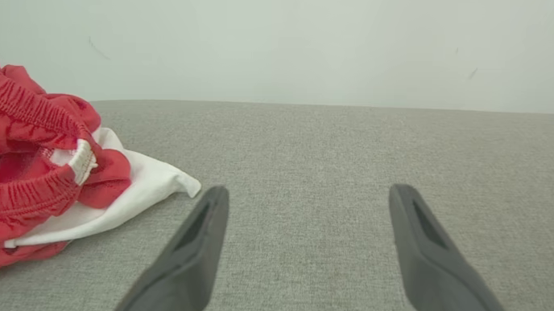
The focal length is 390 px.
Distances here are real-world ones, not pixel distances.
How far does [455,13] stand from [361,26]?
14.2cm

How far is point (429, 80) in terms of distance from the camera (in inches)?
25.15

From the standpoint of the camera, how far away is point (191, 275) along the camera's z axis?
82 mm

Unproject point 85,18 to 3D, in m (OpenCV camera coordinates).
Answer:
(-0.299, -0.215, 0.651)

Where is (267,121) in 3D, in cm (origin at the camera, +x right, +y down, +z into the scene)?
(-0.9, -3.6, 43.2)

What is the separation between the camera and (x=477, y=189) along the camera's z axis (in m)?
0.299

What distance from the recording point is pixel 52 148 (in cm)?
25.2

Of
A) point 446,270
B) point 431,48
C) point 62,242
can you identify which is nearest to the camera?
point 446,270

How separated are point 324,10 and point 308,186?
389 millimetres

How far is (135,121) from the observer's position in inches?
17.85

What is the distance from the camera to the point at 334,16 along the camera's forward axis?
2.008 feet

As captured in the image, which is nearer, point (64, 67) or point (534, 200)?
point (534, 200)

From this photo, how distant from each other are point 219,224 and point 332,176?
0.759 ft

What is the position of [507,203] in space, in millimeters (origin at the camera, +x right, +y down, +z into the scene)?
(175, 36, 284)

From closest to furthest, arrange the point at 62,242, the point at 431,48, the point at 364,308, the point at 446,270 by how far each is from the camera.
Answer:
1. the point at 446,270
2. the point at 364,308
3. the point at 62,242
4. the point at 431,48

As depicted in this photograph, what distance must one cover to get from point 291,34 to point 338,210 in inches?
16.36

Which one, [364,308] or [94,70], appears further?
[94,70]

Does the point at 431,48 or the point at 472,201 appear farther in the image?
the point at 431,48

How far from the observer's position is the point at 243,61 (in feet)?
2.150

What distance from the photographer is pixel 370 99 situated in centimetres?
66.1

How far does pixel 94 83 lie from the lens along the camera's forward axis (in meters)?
0.696

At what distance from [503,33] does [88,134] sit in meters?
0.605

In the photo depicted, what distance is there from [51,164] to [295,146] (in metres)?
0.201
